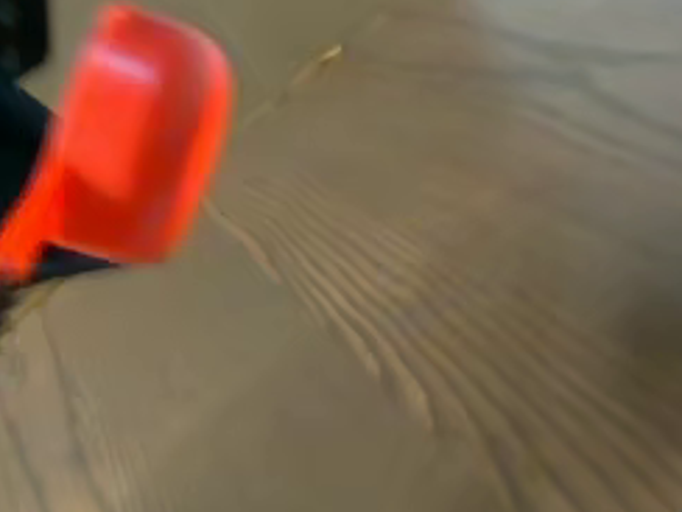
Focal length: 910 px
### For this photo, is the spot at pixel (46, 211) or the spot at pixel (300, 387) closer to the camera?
spot at pixel (46, 211)

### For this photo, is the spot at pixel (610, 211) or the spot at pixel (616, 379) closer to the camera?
spot at pixel (616, 379)

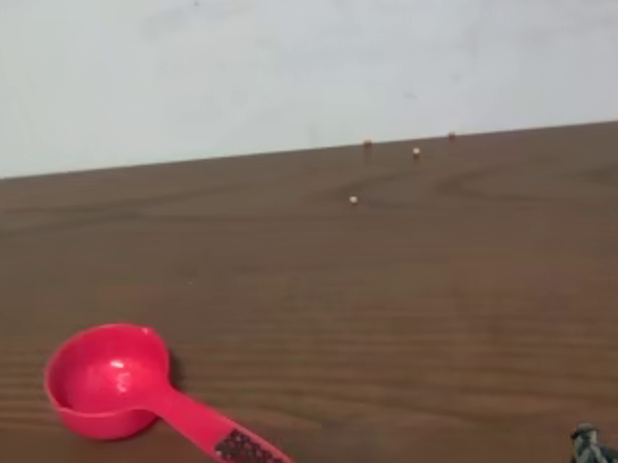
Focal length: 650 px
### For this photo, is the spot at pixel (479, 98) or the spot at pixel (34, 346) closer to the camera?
spot at pixel (34, 346)

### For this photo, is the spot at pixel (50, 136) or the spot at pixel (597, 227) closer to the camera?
spot at pixel (597, 227)

